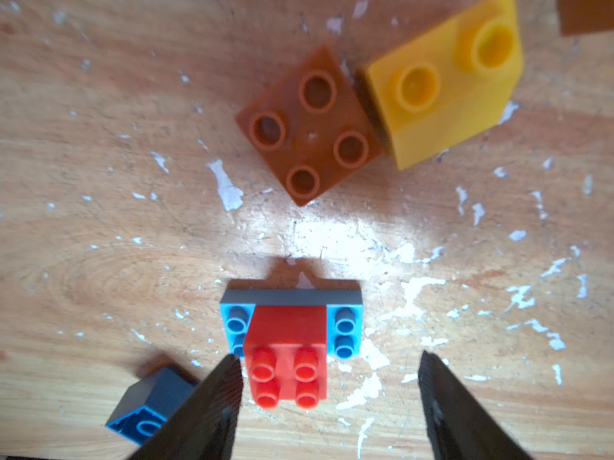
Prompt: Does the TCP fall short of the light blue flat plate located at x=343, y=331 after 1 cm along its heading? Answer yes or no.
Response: yes

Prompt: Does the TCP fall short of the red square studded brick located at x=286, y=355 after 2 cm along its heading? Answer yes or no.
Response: no

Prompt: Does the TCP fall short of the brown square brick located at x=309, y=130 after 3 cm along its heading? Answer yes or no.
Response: no

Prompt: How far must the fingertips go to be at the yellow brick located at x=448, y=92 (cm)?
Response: 8.9

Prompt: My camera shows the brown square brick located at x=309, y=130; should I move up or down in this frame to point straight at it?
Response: up

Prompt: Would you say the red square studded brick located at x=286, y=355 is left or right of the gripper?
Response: left

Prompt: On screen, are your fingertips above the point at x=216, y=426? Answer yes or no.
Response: yes

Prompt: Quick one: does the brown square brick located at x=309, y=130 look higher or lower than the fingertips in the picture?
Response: higher

